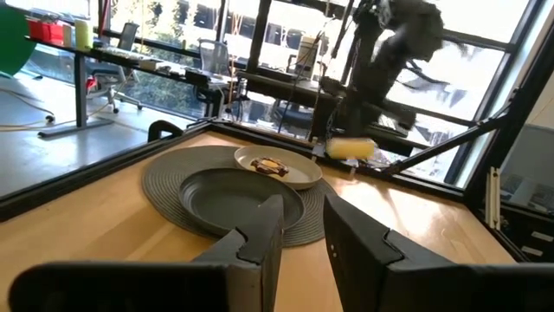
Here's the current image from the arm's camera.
<question>How far off is the dark plate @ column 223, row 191 from the hand's fingertips, in centimeters?</question>
<answer>The fingertips are 38.2 centimetres from the dark plate.</answer>
